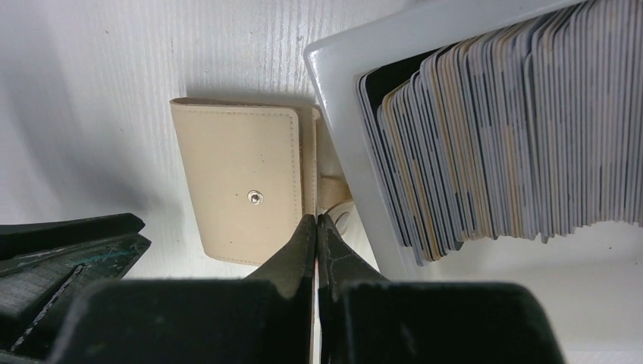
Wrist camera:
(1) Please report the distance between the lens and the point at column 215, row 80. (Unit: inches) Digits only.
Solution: 6.8
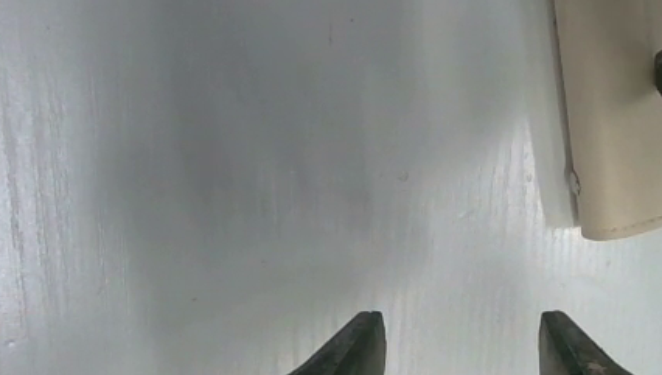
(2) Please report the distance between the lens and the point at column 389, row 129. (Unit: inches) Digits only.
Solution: 6.7
